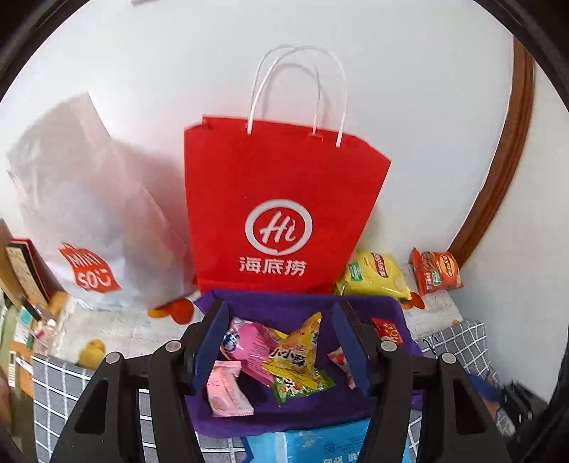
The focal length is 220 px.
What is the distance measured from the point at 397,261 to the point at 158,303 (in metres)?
0.545

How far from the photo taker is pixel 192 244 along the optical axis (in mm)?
269

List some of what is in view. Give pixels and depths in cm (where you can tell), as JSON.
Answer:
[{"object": "white bag", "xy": [89, 221]}, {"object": "purple cloth basket", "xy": [295, 306], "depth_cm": 34.5}, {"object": "red paper bag", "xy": [281, 199], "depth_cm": 24.2}, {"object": "green pack", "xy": [302, 386], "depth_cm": 21.6}, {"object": "yellow triangular pack", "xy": [295, 353], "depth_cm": 21.7}, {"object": "red pack", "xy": [389, 331], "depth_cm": 30.1}]

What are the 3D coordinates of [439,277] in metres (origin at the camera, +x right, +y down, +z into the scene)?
(0.395, 0.076, 0.437)

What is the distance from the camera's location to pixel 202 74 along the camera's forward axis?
207 mm

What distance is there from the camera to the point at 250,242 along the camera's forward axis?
0.915 feet

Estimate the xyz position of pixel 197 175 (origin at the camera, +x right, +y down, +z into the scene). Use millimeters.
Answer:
(-87, -75, 208)

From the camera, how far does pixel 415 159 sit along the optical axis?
0.334 meters

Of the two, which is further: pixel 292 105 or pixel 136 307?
pixel 136 307

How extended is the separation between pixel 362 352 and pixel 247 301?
277 millimetres

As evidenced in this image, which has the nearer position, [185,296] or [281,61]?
[281,61]

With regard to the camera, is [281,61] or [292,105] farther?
[292,105]

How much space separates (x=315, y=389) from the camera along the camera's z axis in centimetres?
21.1

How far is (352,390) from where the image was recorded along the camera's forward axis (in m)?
0.252

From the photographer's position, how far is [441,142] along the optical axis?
309 mm

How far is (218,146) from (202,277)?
0.642 ft

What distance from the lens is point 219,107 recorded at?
244 millimetres

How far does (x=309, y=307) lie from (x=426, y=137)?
14.89 inches
